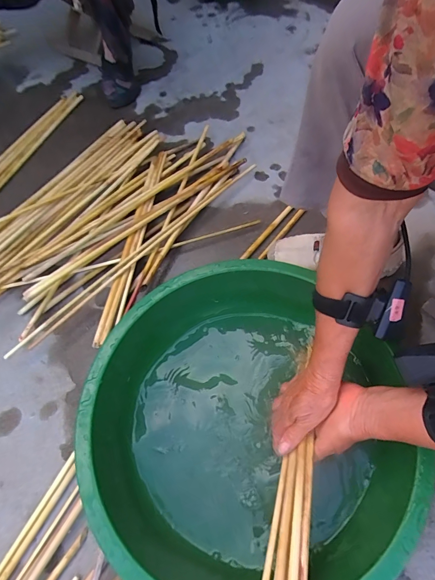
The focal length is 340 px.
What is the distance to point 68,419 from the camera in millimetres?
539

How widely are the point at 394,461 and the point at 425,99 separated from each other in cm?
39.1

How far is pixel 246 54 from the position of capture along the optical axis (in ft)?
3.172

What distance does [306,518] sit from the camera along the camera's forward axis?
1.163 ft

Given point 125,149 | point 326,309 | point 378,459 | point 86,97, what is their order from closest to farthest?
point 326,309, point 378,459, point 125,149, point 86,97

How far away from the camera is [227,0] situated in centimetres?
108.1

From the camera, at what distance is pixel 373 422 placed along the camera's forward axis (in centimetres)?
35.5

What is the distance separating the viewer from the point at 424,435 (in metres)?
0.309

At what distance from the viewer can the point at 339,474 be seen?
446 millimetres

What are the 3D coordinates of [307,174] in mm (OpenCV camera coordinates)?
(129, -163, 475)

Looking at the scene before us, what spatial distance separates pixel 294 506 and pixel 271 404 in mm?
138

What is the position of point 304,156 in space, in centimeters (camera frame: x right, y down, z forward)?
(11.9, -18.0, 45.2)

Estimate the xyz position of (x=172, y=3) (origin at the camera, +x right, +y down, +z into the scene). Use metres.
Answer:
(-0.142, -0.922, 1.091)

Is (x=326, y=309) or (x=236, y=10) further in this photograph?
(x=236, y=10)

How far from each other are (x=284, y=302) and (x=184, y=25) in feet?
3.287

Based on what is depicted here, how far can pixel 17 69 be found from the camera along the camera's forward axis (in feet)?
3.371

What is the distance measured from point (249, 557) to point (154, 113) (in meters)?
0.930

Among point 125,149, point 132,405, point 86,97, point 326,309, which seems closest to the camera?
point 326,309

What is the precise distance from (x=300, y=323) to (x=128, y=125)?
646mm

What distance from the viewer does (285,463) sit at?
0.406m

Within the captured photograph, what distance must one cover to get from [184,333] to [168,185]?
34.8cm

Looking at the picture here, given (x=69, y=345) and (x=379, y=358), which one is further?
(x=69, y=345)

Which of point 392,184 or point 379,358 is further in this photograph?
point 379,358
